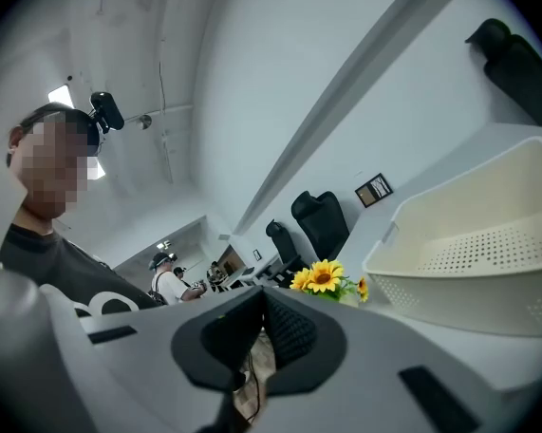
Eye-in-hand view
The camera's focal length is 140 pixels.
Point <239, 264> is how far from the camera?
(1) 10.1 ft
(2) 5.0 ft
1
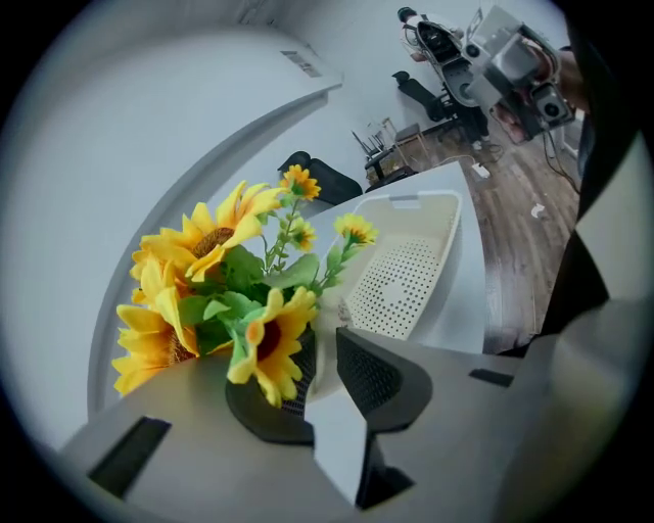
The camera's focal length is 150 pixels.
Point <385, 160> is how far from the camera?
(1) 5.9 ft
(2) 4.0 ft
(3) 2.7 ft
1
